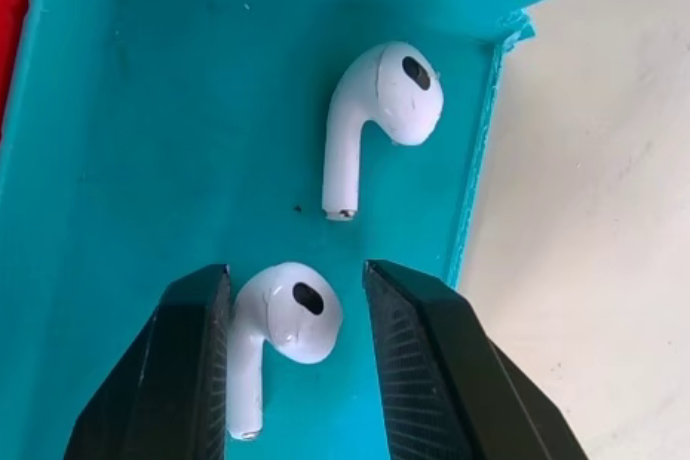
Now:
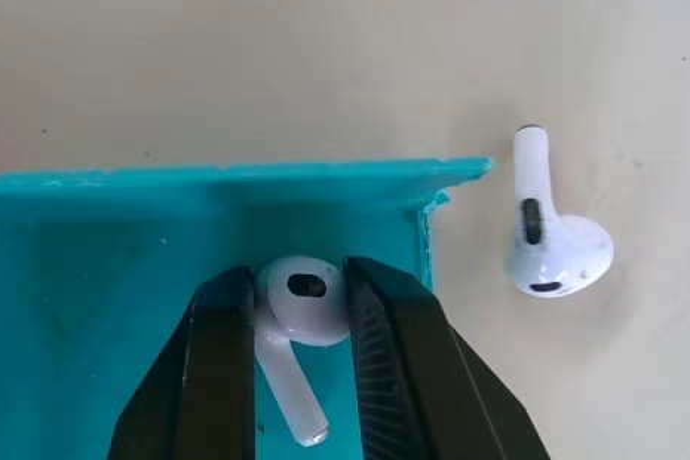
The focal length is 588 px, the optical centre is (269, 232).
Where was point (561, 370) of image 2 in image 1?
[556, 254]
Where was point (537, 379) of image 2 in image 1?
[533, 257]
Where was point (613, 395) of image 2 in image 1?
[596, 290]
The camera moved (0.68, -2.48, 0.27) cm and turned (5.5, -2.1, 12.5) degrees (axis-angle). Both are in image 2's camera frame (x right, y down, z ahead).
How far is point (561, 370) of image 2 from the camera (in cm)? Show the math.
Same point in image 1: (556, 254)
Lens distortion: small
Corrected for the turn = (556, 254) rotated by (-5.5, 2.1, -12.5) degrees = (588, 245)
Disparity in y = 245 - 370 = -125 px
Pixels from centre = 245 - 232 = 13 px
Depth = (focal length · move down - pixels from centre · move ahead) / disparity = (588 · (-2.48) - 13 · 0.27) / (-125) = (-1458.24 - 3.51) / (-125) = -1461.75 / (-125) = 11.7 cm
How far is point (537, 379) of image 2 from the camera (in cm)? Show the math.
Same point in image 1: (533, 257)
Lens distortion: small
Corrected for the turn = (533, 257) rotated by (-5.5, 2.1, -12.5) degrees = (566, 253)
Disparity in y = 253 - 379 = -126 px
Pixels from centre = 253 - 232 = 21 px
Depth = (focal length · move down - pixels from centre · move ahead) / disparity = (588 · (-2.48) - 21 · 0.27) / (-126) = (-1458.24 - 5.67) / (-126) = -1463.91 / (-126) = 11.6 cm
